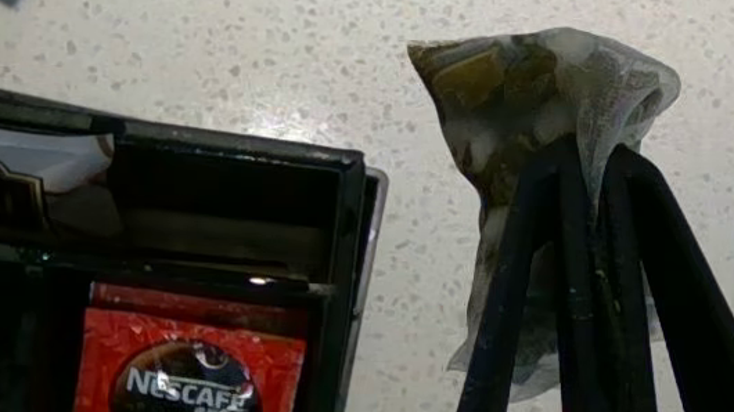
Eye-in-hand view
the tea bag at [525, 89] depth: 144mm.
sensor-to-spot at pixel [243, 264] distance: 284mm.
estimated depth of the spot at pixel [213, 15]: 357mm.
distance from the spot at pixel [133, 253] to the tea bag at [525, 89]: 170mm.
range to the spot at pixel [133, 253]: 282mm.
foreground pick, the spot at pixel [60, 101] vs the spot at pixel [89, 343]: The spot at pixel [89, 343].
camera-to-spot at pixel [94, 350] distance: 278mm.
